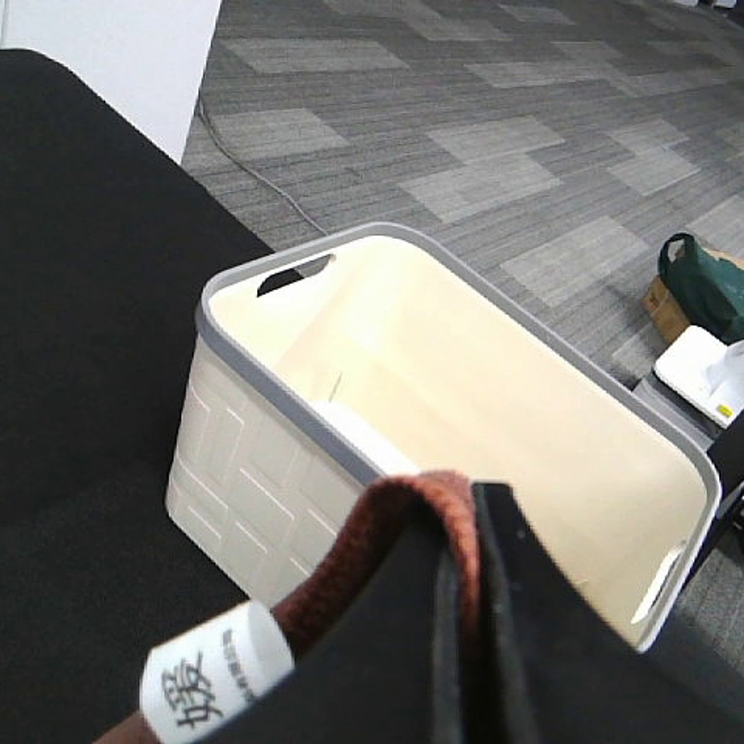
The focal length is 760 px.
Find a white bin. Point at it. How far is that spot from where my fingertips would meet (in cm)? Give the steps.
Where the fingertips would meet: pixel (460, 538), depth ≈ 12.1 cm
White bin: pixel (389, 363), depth ≈ 73.3 cm
Ahead = object depth - fingertip depth = 73.3 - 12.1 = 61.2 cm
Right of the fingertips ≈ -6.8 cm
Down from the fingertips ≈ -0.7 cm
Straight-line distance = √(ahead² + right² + down²) = √(61.2² + (-6.8)² + (-0.7)²) = 61.6 cm
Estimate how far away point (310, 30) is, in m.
3.555
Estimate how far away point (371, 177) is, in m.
2.741
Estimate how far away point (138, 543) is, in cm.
57.6
